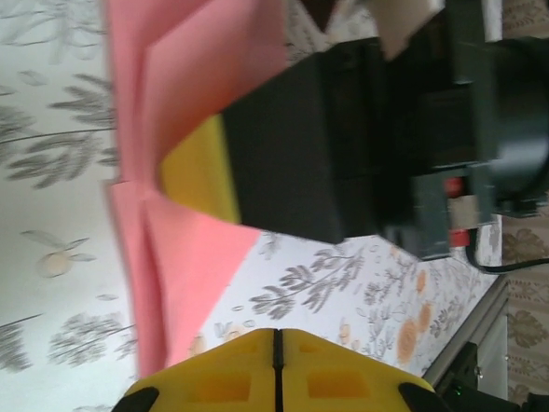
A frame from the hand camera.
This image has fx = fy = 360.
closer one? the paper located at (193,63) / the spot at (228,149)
The spot at (228,149).
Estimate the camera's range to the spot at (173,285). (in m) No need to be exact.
Approximately 0.15 m.
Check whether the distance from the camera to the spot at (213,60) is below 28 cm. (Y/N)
Y.
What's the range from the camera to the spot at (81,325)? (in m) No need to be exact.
Approximately 0.12 m.
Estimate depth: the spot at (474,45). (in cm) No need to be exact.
Approximately 9 cm.
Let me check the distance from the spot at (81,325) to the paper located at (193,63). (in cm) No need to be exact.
Approximately 11 cm.
